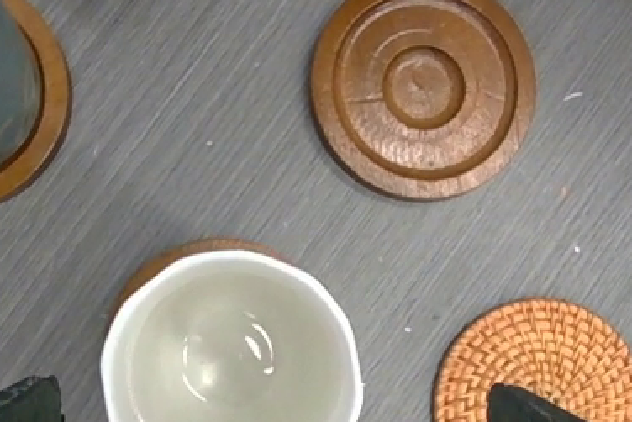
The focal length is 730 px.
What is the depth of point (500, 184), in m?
0.360
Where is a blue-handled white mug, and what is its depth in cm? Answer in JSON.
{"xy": [232, 377], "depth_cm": 32.9}
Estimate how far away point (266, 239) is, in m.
0.351
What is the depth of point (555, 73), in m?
0.363
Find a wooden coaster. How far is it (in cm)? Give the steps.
Position in the image: (424, 74)
Edge pixels: (311, 86), (535, 86)
Size in the image = 535 - 311 = 224 px
True size ~ 10.9 cm
Depth = focal length * true size / size in the image = 730 * 10.9 / 224 = 35.5 cm
